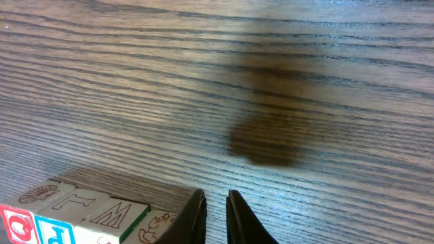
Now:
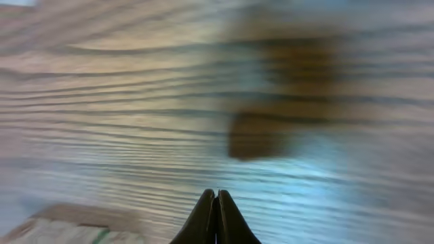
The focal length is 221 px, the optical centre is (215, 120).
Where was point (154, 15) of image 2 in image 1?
out of view
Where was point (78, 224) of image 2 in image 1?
[111, 197]
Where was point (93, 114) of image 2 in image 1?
[184, 64]
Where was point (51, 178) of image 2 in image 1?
[93, 137]
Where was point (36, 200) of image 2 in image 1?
[63, 162]
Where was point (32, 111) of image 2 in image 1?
[98, 51]
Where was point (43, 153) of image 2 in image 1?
[94, 105]
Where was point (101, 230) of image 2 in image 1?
[143, 207]
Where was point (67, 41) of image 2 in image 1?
out of view
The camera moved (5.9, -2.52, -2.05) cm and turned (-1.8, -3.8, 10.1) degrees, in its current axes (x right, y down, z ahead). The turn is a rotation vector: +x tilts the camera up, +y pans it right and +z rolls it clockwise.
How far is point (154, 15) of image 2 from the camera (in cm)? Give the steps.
Same point in image 1: out of view, so can't triangulate
Estimated depth: about 9.9 cm
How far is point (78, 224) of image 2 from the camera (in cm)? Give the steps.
Same point in image 1: (111, 197)
Lens distortion: small
With the camera's turn undone = (111, 197) rotated by (1.8, 3.8, -10.1) degrees = (143, 203)
Parallax in x = 143 - 78 = 65 px
Pixels from centre = 143 - 215 = -72 px
Depth = (focal length * move right - pixels from centre * move ahead) / parallax = (221 * 5.9 - (-72) * (-2.05)) / 65 = (1303.9 - 147.6) / 65 = 1156.3 / 65 = 17.8 cm
